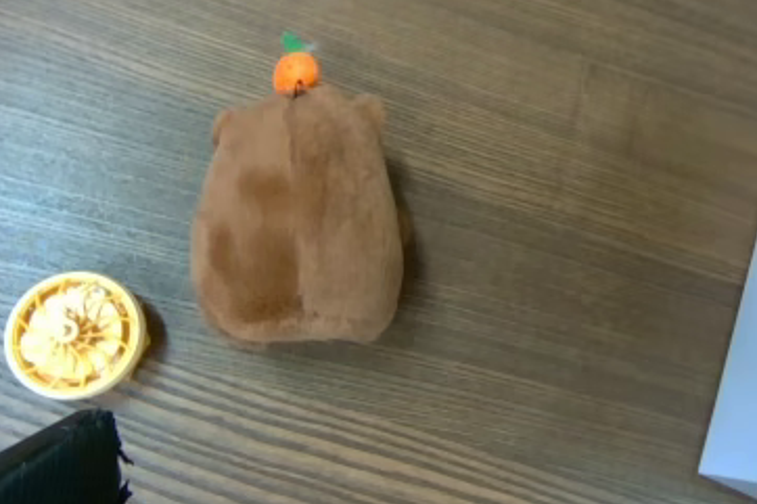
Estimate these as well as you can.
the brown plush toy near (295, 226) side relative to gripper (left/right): left
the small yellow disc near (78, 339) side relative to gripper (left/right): left
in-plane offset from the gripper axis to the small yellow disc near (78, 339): 149 mm to the left / 96 mm down
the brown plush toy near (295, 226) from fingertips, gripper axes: 56 mm to the left / 45 mm down / 150 mm forward
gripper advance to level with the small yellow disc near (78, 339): 148 mm
